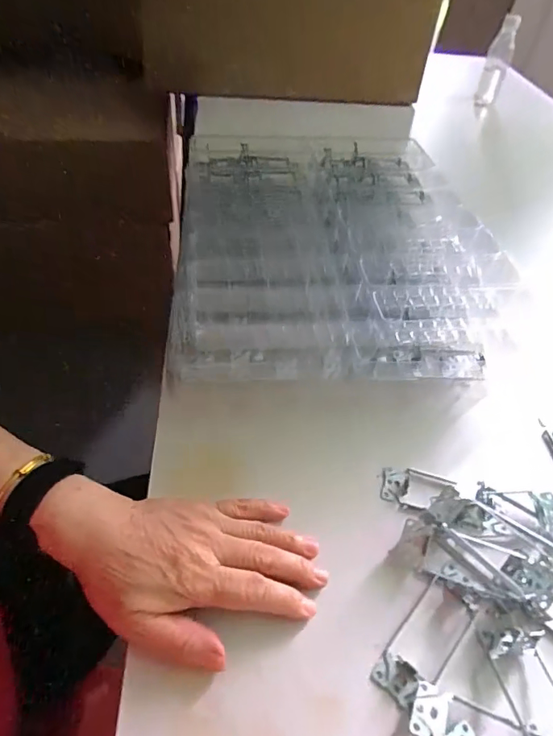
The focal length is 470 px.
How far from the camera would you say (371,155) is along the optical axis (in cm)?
66.6

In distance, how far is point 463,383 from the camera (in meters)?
0.485

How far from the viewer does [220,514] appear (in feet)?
1.175

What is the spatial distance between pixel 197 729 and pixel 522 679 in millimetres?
219

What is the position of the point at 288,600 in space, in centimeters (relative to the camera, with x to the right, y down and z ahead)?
(0.8, 16.2, 32.4)

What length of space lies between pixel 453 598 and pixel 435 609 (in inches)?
0.64

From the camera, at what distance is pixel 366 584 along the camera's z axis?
355mm

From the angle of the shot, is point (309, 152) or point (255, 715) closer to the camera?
point (255, 715)

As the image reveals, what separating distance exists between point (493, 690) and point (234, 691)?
0.557 feet

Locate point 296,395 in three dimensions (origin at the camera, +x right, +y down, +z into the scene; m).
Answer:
(0.019, 0.026, 0.442)

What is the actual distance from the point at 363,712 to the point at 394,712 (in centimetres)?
2.1

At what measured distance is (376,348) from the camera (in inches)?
17.17

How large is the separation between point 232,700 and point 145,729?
0.054 meters

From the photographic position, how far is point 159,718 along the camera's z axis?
0.288m

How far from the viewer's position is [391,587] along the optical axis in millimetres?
354

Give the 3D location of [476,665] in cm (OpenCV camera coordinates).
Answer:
(13.7, 20.4, 31.9)

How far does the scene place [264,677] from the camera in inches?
11.94

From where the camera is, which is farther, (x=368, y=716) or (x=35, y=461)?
(x=35, y=461)

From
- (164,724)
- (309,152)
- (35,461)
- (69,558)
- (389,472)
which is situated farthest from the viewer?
(309,152)

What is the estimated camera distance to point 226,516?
1.174ft

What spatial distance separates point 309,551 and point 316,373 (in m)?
0.159

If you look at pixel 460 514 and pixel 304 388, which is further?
pixel 304 388

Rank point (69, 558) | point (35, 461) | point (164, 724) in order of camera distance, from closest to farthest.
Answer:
point (164, 724) < point (69, 558) < point (35, 461)
